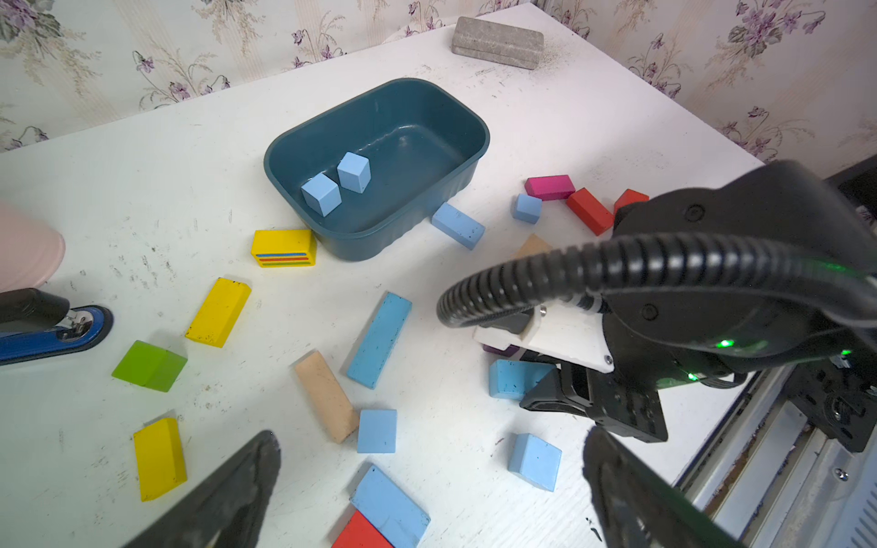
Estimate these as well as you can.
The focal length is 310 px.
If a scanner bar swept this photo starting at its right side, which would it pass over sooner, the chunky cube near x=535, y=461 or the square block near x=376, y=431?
the chunky cube
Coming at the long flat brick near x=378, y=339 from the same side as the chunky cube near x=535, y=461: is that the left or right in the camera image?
right
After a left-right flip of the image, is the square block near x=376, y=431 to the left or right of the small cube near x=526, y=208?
right
